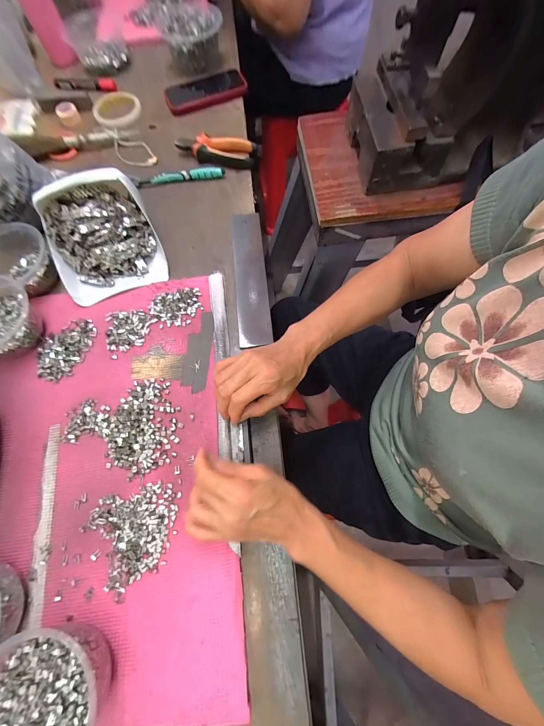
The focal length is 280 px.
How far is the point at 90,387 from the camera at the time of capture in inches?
15.16

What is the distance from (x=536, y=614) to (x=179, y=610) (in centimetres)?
31.3

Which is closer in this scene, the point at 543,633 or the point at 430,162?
the point at 543,633

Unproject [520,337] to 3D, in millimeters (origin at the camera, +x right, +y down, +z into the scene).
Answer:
(195, -19, 225)

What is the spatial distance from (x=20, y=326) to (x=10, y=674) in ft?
1.226

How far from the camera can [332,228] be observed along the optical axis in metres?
0.566

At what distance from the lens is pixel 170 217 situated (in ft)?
1.609

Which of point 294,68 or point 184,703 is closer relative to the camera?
point 184,703

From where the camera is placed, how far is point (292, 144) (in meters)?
1.154

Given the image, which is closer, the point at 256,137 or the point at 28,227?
the point at 28,227

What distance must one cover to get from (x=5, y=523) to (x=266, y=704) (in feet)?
1.162

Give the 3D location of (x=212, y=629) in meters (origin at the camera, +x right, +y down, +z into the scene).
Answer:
(-0.063, 0.282, 0.276)

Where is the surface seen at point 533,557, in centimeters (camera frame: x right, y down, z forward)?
(18.5, 13.9, 19.2)

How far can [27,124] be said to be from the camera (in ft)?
2.000

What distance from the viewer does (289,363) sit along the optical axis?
32.4 cm

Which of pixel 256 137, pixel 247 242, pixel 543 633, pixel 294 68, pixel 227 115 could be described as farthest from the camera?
pixel 256 137

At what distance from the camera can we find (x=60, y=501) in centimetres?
33.1

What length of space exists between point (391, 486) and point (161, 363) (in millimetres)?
388

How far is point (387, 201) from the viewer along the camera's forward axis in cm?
55.4

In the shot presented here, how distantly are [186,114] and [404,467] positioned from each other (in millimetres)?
813

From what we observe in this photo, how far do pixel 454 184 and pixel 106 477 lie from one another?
0.757m

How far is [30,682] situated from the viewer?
227 mm

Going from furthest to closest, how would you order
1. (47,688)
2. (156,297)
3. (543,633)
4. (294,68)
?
(294,68)
(156,297)
(47,688)
(543,633)
